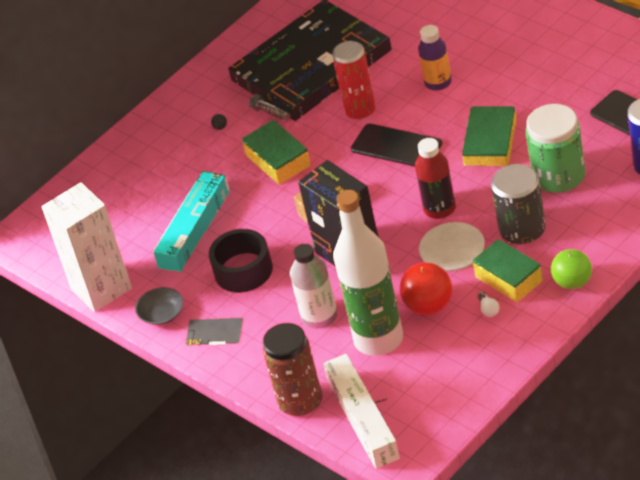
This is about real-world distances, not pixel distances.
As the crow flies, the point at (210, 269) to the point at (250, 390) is 0.9 feet.
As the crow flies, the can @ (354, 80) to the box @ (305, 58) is 0.6 feet.
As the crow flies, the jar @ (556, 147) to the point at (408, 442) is 1.8 feet.
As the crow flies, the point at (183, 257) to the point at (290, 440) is 1.4 feet.
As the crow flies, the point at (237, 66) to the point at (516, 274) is 2.4 feet.
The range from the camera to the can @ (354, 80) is 12.6 feet.
